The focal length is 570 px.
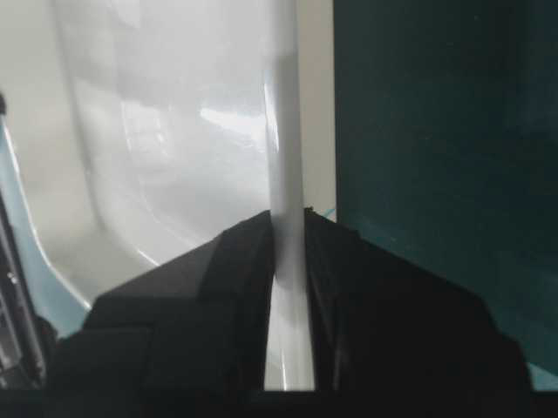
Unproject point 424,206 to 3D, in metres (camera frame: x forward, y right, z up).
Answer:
(0.158, 0.041, 0.003)

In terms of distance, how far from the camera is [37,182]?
350mm

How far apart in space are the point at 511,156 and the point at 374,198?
0.05m

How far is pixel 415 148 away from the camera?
0.15 m

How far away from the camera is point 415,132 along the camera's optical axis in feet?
0.49

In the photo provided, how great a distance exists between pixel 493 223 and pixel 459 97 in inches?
1.29

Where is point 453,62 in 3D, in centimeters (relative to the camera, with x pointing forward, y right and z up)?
(13.4, 4.2, 3.7)

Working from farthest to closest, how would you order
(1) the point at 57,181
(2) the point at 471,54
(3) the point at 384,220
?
(1) the point at 57,181 → (3) the point at 384,220 → (2) the point at 471,54

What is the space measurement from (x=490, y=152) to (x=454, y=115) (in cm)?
1.3

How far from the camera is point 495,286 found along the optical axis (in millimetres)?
148

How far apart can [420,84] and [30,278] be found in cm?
58.4

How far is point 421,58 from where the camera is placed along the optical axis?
0.463 feet

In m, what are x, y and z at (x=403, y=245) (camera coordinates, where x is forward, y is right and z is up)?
(0.169, 0.038, -0.008)

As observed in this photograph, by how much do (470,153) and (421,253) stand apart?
0.04m

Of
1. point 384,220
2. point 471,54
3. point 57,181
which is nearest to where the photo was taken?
point 471,54

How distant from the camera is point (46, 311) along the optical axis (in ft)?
2.09

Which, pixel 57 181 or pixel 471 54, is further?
pixel 57 181

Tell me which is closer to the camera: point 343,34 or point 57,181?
point 343,34

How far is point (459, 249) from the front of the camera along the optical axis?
153mm

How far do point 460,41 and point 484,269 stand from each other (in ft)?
0.19

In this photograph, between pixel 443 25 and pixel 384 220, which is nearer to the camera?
pixel 443 25

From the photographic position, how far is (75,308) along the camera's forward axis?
536mm

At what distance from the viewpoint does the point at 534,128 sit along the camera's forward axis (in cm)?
12.4
